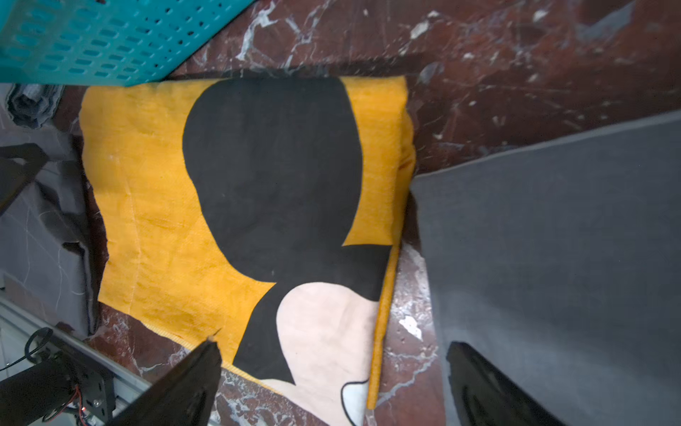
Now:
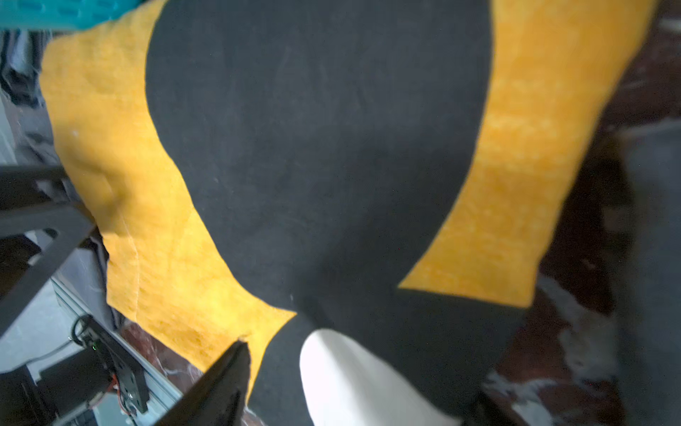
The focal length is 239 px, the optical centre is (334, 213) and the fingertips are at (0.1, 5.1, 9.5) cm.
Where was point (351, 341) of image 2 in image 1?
[319, 283]
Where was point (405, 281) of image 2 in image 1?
[345, 242]
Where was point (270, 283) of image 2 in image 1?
[257, 264]
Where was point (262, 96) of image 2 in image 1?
[266, 151]
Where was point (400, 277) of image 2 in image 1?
[342, 241]
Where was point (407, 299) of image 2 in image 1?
[346, 251]
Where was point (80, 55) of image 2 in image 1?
[123, 104]
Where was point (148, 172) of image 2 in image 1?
[168, 187]
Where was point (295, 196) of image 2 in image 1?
[280, 205]
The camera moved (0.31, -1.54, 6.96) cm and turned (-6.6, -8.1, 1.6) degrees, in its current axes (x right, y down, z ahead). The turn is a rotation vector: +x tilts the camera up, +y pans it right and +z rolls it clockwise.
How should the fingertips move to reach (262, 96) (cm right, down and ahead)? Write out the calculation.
Same point in image 1: (266, 151)
Lens distortion: small
Without the rotation = (266, 151) rotated by (6.6, 8.1, -1.6) degrees = (297, 124)
Disparity in x = 297 - 262 = 35 px
Pixels from centre = 297 - 334 = -37 px
Depth = (focal length × move right - pixels from centre × move ahead) / disparity = (239 × 0.31 - (-37) × 6.96) / 35 = (74.09 - (-257.52)) / 35 = 331.61 / 35 = 9.5 cm
Right of the camera ≈ -2.8 cm
Down from the camera ≈ -4.3 cm
From the fingertips = (right, down, depth) - fingertips = (-2.8, -4.3, 9.5) - (0.1, 5.1, 9.5) = (-2.9, -9.4, 0.0) cm
Is that point where the fingertips would close? no
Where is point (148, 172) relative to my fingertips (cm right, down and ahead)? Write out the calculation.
Same point in image 1: (168, 187)
Lens distortion: small
Without the rotation = (168, 187) rotated by (6.6, 8.1, -1.6) degrees = (211, 166)
Disparity in x = 211 - 148 = 63 px
Pixels from centre = 211 - 334 = -123 px
Depth = (focal length × move right - pixels from centre × move ahead) / disparity = (239 × 0.31 - (-123) × 6.96) / 63 = (74.09 - (-856.08)) / 63 = 930.17 / 63 = 14.8 cm
Right of the camera = (x - centre x) × depth / focal length = (148 - 334) × 14.8 / 239 = -11.5 cm
Down from the camera = (y - centre y) × depth / focal length = (172 - 213) × 14.8 / 239 = -2.5 cm
From the fingertips = (right, down, depth) - fingertips = (-11.5, -2.5, 14.8) - (0.1, 5.1, 9.5) = (-11.6, -7.6, 5.3) cm
Is that point where the fingertips would close? no
